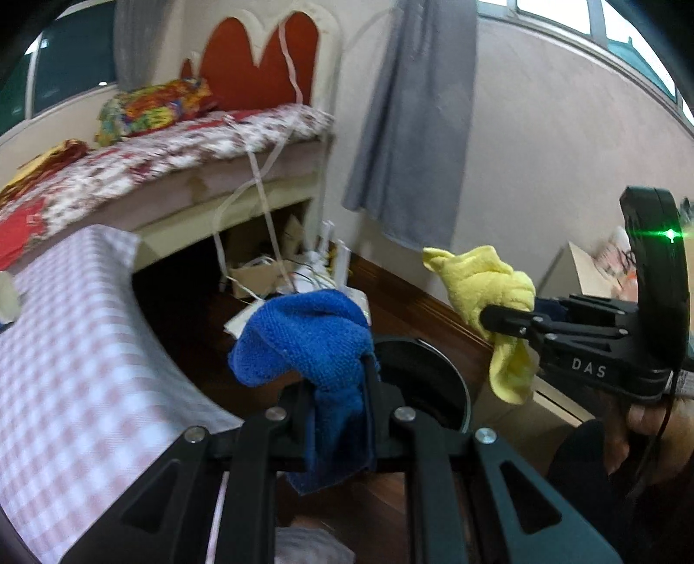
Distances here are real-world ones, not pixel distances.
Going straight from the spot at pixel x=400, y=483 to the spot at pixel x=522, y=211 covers 0.698 meters.
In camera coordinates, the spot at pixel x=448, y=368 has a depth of 0.427 meters.
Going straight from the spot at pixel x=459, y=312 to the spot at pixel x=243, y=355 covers 0.154 meters.
